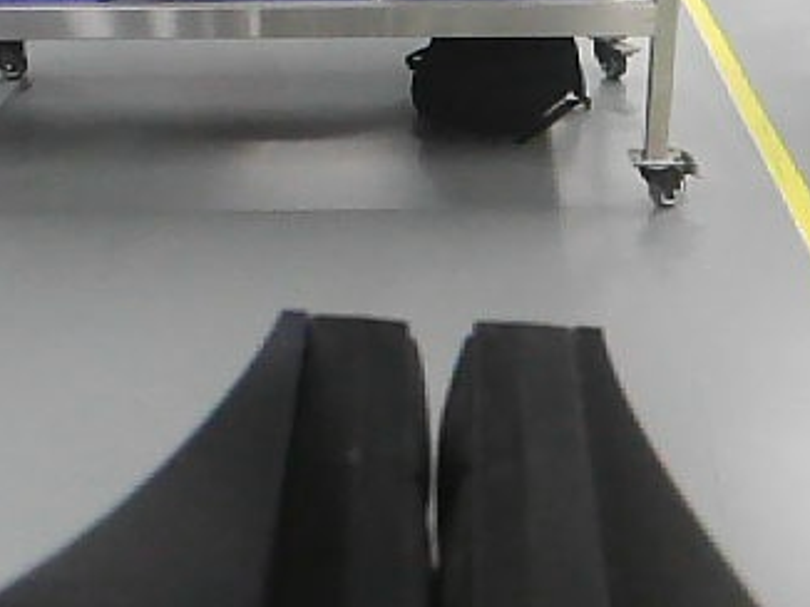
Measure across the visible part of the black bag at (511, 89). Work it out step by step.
True size ≈ 36.5 cm
Opposite edges: (411, 89), (585, 89)
Size in the image = 585 − 411 = 174 px
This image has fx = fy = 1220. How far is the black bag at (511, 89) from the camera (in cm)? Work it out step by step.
Depth = focal length × true size / size in the image = 1220 × 36.5 / 174 = 255.9 cm
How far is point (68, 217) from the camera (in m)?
2.216
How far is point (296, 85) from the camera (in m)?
2.838
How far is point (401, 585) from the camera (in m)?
0.081
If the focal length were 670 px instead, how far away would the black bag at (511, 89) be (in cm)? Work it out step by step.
Depth = focal length × true size / size in the image = 670 × 36.5 / 174 = 140.5 cm
